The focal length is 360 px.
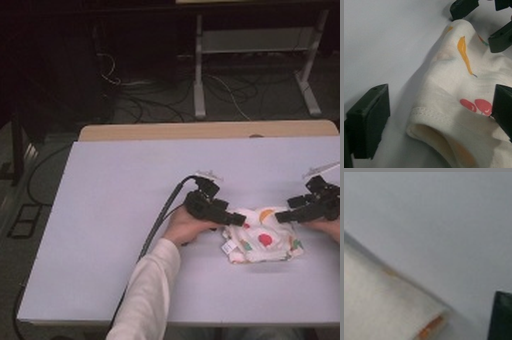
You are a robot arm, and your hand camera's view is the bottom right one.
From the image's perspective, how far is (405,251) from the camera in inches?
5.01

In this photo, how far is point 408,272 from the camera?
0.404 feet

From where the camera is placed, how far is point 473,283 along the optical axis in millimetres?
120

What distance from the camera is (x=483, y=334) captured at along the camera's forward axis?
11.3cm

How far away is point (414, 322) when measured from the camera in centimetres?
9.9

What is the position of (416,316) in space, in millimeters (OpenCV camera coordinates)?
(-3, 17, 101)

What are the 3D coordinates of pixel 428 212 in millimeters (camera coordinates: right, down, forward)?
(-1, -16, 134)

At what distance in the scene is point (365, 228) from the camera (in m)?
0.13

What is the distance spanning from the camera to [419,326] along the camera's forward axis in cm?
9.9

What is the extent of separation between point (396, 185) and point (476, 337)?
0.06 m

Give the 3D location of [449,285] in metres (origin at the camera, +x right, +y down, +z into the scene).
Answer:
(0.006, 0.010, 0.120)

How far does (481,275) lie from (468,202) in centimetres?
2.8

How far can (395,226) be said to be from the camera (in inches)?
5.20

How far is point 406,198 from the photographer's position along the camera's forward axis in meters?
0.14

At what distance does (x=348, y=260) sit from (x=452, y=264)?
35mm
